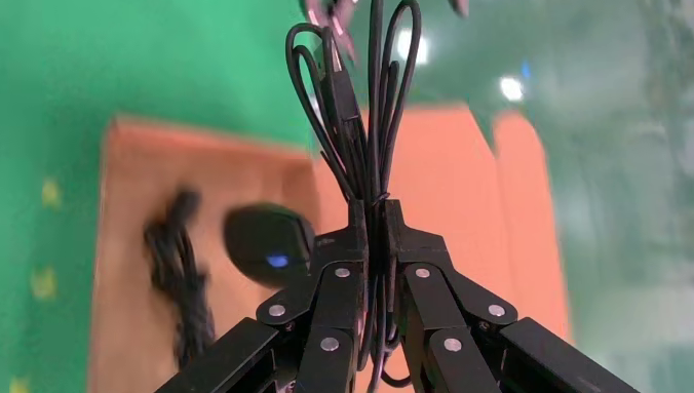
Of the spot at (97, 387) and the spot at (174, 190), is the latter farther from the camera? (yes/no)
yes
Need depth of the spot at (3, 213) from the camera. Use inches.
The photo places the spot at (3, 213) at a depth of 12.0 in.
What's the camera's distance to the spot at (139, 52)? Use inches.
The spot at (139, 52) has a depth from the camera of 15.3 in.
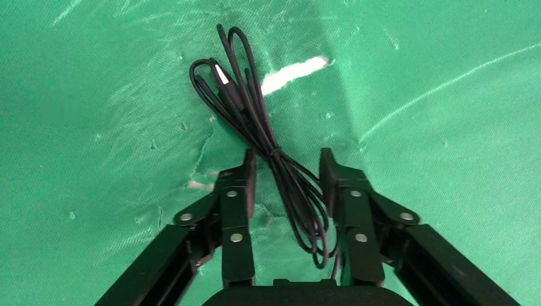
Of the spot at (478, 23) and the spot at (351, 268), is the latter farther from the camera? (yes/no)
no
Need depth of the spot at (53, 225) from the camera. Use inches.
The photo places the spot at (53, 225) at a depth of 6.0 in.
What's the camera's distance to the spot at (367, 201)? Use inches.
The spot at (367, 201) has a depth from the camera of 4.7 in.
